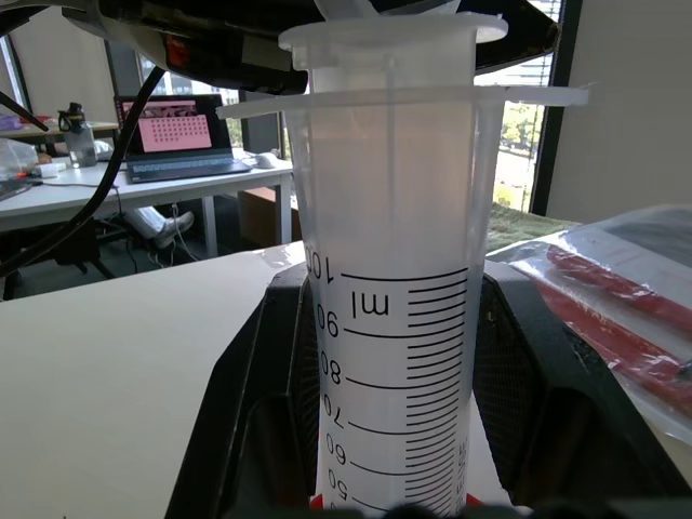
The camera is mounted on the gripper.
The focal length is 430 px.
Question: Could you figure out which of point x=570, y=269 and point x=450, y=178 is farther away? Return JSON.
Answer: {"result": "point x=570, y=269"}

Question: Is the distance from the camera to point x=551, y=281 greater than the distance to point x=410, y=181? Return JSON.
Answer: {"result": true}

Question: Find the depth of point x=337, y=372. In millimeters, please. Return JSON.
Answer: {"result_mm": 83}

